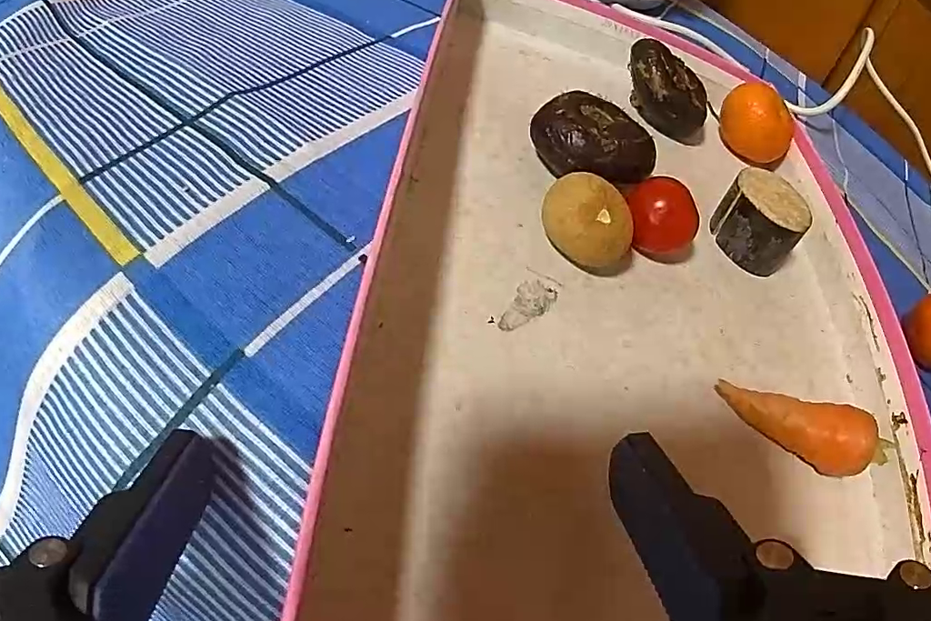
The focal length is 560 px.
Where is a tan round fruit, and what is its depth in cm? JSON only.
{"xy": [587, 222], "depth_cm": 15.1}
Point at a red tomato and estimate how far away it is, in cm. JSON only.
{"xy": [662, 215], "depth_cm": 16.2}
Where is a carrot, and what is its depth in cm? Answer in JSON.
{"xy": [810, 426], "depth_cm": 12.8}
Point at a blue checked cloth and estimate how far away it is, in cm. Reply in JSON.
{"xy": [96, 120], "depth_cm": 16.4}
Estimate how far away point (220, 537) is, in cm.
10.6
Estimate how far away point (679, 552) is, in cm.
7.4
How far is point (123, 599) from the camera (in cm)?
6.5
